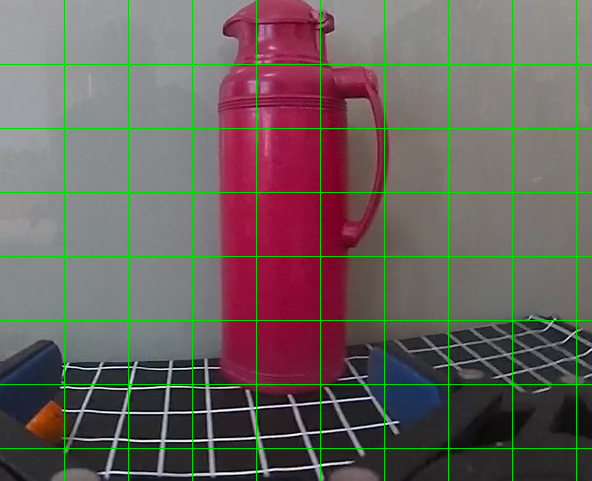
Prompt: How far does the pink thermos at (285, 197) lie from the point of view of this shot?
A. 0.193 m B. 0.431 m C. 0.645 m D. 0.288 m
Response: B.

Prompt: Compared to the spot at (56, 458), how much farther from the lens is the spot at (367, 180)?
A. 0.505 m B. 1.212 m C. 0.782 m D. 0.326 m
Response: A.

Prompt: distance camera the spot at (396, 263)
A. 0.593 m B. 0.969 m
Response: A.

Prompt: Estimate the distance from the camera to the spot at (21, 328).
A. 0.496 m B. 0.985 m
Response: A.

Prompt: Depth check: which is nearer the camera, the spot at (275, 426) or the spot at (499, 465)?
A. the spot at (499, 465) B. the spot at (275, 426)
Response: A.

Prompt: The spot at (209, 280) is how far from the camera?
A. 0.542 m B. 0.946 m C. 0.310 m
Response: A.

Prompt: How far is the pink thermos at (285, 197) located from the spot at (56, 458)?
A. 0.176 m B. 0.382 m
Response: B.

